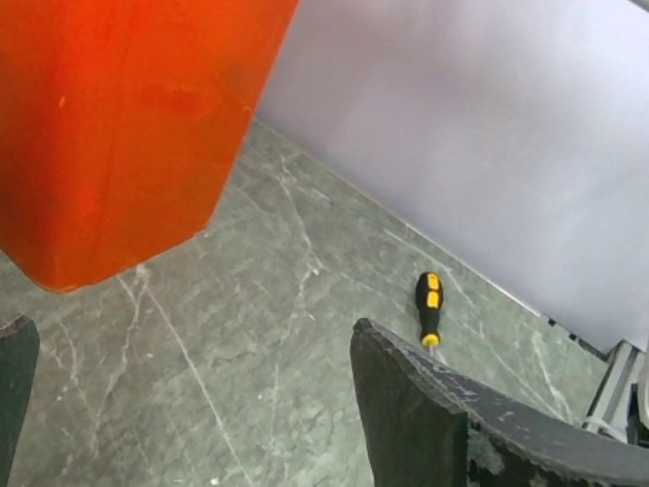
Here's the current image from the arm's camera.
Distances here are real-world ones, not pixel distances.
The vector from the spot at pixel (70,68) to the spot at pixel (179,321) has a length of 11 in.
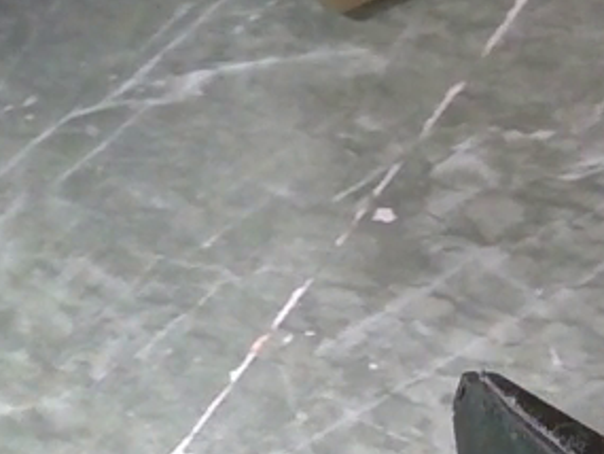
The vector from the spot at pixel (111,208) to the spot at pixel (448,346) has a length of 7 in.
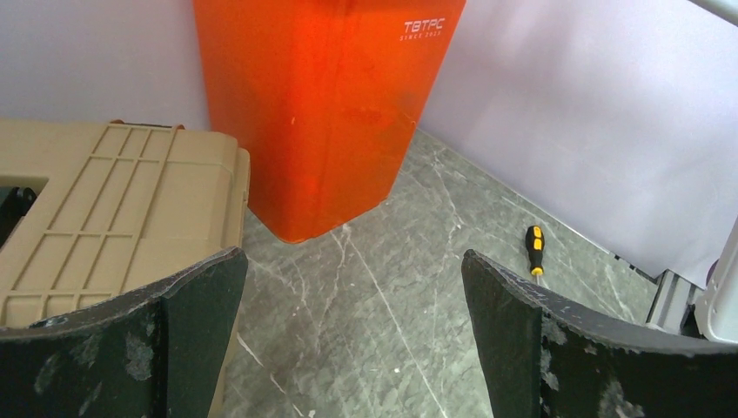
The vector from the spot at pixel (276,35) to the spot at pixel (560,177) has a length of 25 in.
